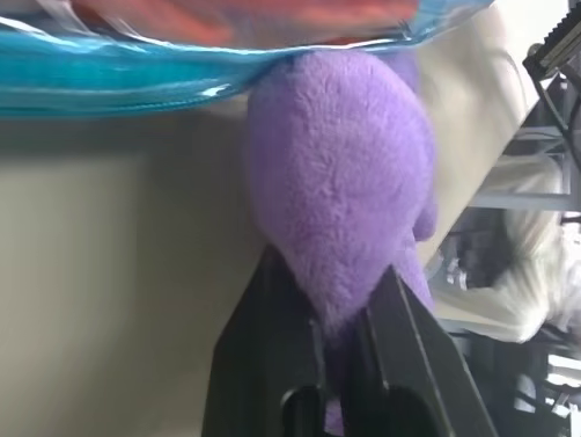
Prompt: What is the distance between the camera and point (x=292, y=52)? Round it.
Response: 7cm

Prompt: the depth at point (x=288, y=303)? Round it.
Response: 6cm

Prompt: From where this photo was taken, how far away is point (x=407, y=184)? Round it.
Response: 7cm

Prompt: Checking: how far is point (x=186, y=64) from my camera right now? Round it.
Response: 7cm

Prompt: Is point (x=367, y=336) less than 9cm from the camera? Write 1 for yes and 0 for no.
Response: 1

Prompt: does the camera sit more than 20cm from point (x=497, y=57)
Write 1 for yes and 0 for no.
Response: 1

